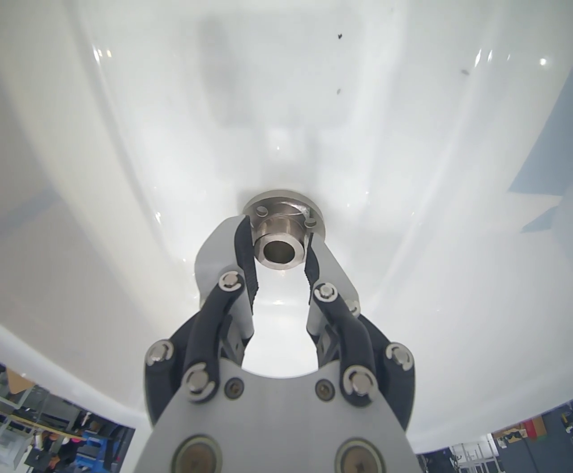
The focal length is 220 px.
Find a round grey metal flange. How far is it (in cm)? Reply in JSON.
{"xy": [283, 217], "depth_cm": 12.3}
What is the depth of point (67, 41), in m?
0.084
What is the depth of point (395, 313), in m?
0.198
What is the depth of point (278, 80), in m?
0.092
